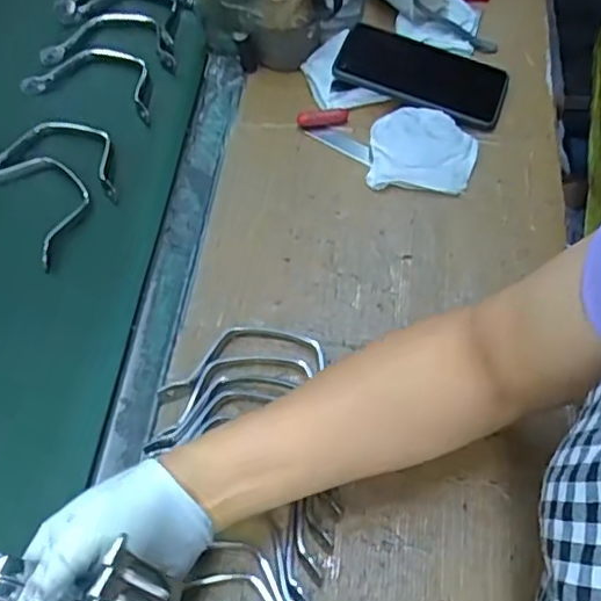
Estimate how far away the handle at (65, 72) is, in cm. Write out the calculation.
Edges: (22, 80), (149, 114)
Real span ≈ 13.6 cm
Span in pixels = √((149 - 22)² + (114 - 80)²) = 131 px
Focal length ≈ 650 px
Distance from the camera = focal length × real span / span in pixels = 650 × 13.6 / 131 = 67.5 cm
